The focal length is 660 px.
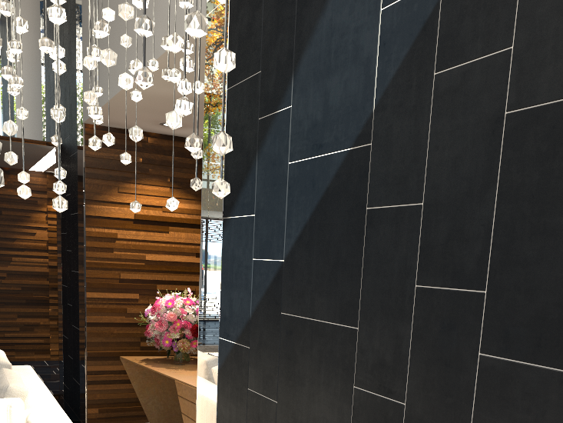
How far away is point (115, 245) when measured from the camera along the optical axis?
6.43 meters

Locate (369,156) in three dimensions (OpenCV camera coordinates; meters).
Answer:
(0.27, -0.16, 2.13)

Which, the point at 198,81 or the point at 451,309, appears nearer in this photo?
the point at 451,309

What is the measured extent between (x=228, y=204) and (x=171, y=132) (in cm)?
360

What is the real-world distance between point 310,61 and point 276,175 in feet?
1.41

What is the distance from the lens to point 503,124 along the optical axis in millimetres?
1636

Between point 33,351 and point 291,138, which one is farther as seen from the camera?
point 33,351

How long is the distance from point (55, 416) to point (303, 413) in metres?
2.15

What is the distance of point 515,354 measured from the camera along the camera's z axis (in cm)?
149

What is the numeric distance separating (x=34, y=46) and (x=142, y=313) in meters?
3.04

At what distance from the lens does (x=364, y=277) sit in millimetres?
2086

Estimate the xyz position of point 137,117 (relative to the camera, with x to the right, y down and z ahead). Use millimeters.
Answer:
(-1197, -746, 6004)

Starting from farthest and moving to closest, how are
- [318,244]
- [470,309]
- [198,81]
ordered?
[318,244], [198,81], [470,309]

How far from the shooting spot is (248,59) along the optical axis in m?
3.04

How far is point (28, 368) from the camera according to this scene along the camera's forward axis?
548 centimetres

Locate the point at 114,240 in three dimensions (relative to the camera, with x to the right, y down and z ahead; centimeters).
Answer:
(-157, 27, 646)

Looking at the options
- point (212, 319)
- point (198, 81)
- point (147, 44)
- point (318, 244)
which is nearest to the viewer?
point (198, 81)

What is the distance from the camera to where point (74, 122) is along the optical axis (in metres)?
6.84

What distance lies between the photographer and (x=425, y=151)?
188 cm

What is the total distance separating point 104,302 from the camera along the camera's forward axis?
6364mm

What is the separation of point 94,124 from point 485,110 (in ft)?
3.80

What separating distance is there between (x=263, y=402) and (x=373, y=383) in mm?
819

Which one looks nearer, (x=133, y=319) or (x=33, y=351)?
(x=133, y=319)
